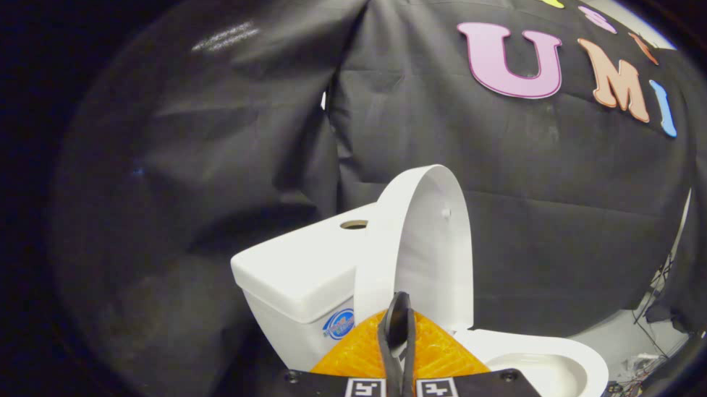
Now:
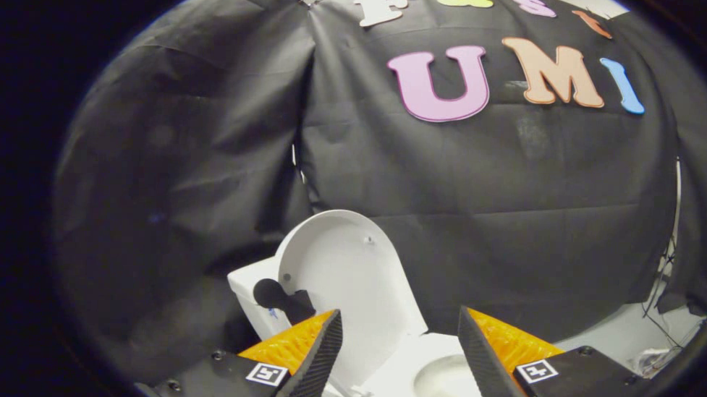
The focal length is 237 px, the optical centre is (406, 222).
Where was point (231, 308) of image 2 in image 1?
[235, 304]
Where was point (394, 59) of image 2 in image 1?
[466, 24]
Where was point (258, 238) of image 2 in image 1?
[276, 197]
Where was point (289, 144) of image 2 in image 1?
[325, 83]
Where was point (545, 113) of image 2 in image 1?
[605, 115]
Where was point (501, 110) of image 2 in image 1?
[568, 101]
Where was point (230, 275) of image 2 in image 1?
[236, 258]
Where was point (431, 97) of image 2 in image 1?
[503, 69]
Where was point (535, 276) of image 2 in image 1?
[566, 272]
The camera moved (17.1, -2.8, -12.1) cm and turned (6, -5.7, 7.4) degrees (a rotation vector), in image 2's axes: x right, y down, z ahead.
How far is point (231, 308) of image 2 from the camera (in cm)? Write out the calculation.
Match in image 1: (235, 304)
Lens distortion: too large to triangulate
Estimated depth ≈ 37.3 cm
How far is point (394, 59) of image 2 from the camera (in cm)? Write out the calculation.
Match in image 1: (466, 24)
Lens distortion: too large to triangulate
Estimated depth ≈ 59.3 cm
